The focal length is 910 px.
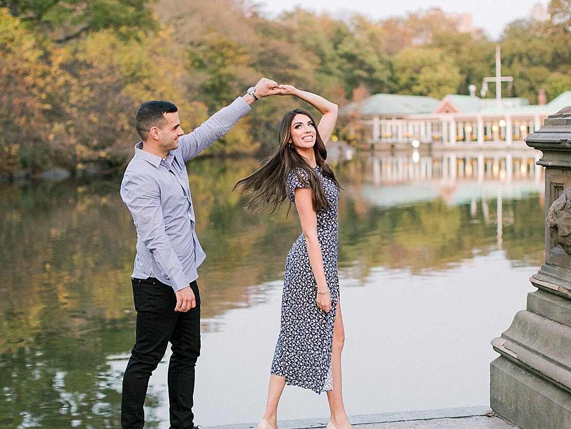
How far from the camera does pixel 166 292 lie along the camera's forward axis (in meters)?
4.29

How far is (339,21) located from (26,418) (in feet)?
248

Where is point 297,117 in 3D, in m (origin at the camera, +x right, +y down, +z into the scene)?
(0.06, -0.48, 4.55)

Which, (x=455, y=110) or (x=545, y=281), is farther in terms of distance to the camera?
(x=455, y=110)

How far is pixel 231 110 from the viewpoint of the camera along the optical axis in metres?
4.81

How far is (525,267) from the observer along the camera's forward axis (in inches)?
490

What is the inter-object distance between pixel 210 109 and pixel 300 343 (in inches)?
1911

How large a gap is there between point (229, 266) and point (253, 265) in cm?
35

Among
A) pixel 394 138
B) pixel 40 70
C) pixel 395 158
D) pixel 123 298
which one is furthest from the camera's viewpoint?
pixel 394 138

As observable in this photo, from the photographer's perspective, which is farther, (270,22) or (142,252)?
(270,22)

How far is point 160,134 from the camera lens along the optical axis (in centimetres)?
430

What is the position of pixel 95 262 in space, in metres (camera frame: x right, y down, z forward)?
(-2.77, 0.70, 13.29)

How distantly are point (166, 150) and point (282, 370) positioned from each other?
1216 millimetres

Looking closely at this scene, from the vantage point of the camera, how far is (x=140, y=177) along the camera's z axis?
4222 mm

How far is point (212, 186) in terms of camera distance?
29893 mm

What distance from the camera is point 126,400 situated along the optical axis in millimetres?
4276

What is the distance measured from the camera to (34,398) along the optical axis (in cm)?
666

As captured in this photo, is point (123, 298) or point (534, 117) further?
point (534, 117)

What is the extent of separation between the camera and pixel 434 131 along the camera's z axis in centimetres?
6881

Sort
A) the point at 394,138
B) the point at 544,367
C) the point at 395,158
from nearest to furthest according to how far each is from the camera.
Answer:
the point at 544,367
the point at 395,158
the point at 394,138

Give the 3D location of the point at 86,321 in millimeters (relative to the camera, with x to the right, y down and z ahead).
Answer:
(-2025, 1091, 9286)

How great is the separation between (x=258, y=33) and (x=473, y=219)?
158ft

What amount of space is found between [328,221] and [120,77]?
34.9 m
